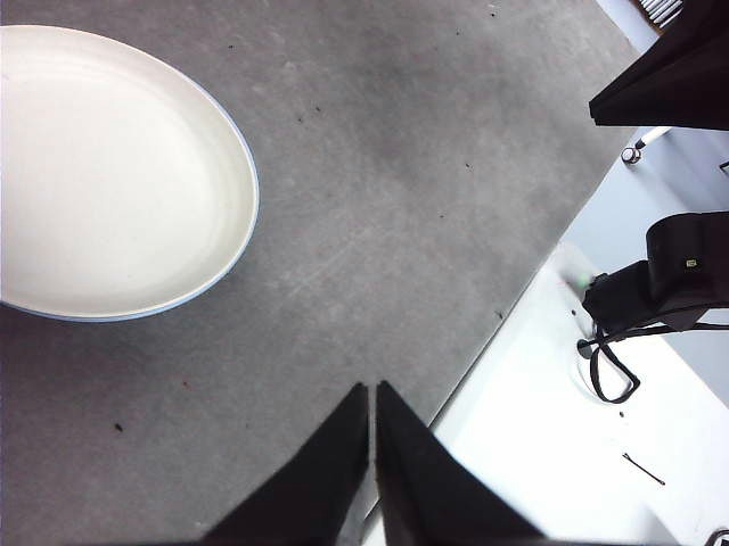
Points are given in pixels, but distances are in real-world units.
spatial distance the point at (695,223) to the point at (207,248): 38.4 centimeters.
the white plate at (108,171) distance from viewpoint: 31.9 centimeters.
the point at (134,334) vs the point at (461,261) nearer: The point at (134,334).
